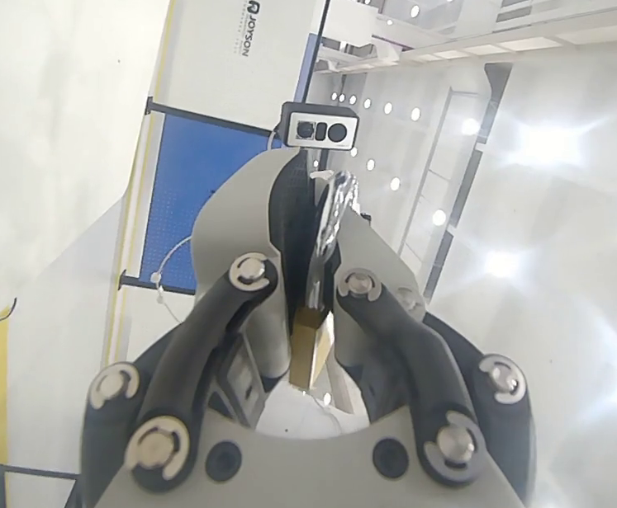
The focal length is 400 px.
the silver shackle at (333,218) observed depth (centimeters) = 11.4
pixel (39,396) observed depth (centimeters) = 225.6
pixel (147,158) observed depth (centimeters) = 301.4
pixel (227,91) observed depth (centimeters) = 283.3
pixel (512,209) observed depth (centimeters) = 520.2
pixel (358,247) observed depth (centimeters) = 10.9
